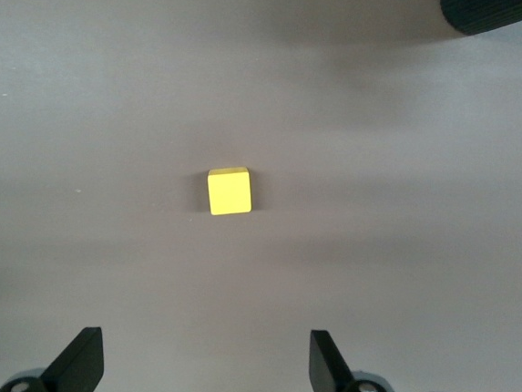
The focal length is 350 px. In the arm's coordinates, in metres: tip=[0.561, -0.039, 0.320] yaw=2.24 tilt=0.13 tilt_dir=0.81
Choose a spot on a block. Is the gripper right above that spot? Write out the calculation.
Block: pixel (230, 191)
Where the gripper would land: (217, 205)
Offset right in the picture ≈ 0.017 m
Offset up in the picture ≈ 0.017 m
Picture right, in the arm's axes = (cos(yaw), sin(yaw)) = (cos(2.24), sin(2.24)) = (-0.620, 0.784)
Picture up, in the arm's axes = (-sin(yaw), cos(yaw)) = (-0.784, -0.620)
Move = offset right · picture right + offset up · picture up = 0.017 · (-0.620, 0.784) + 0.017 · (-0.784, -0.620) = (-0.024, 0.003) m
New position = tip + move = (0.561, -0.039) + (-0.024, 0.003) = (0.537, -0.036) m
Length of the move = √((-0.024)² + 0.003²) = 0.024 m
Lined up (within 0.02 m)? 0.024 ≥ 0.02, so no
